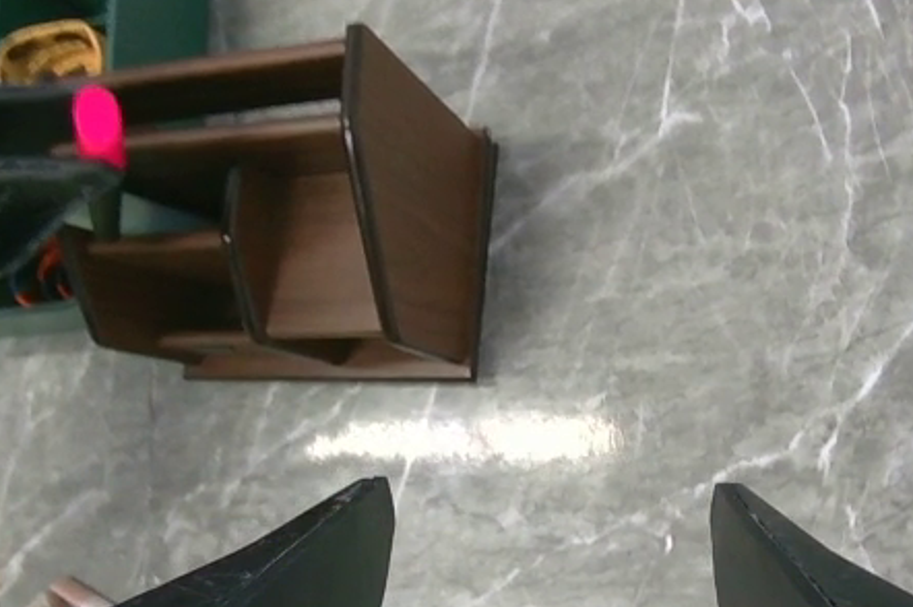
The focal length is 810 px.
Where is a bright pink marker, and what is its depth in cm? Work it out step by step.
Position in the image: (98, 118)
Endpoints: (94, 85), (101, 161)
Span in pixels = √((101 - 94)² + (161 - 85)²) = 76 px
True span ≈ 2.9 cm
Distance from the camera = focal length · true span / span in pixels = 810 · 2.9 / 76 = 30.9 cm
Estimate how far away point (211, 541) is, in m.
0.504
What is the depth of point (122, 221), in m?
0.417
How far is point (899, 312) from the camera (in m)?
0.399
